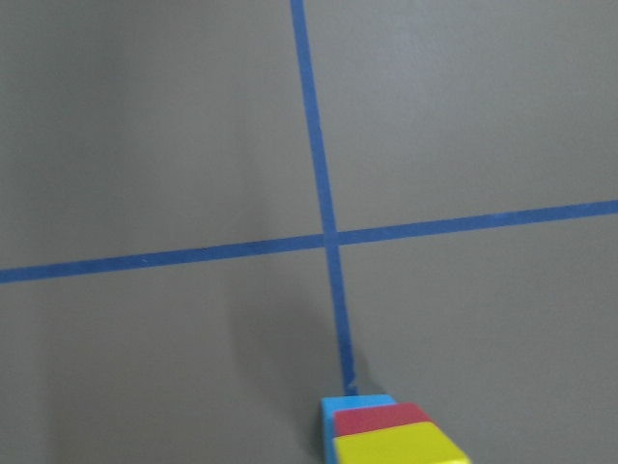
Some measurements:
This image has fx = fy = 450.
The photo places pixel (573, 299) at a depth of 32 centimetres.
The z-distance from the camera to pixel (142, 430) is 32 centimetres.
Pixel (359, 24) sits 34 centimetres from the camera.
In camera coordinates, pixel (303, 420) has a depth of 32 centimetres.
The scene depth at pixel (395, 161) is 33 centimetres.
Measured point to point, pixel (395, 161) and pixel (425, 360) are 15 centimetres apart.
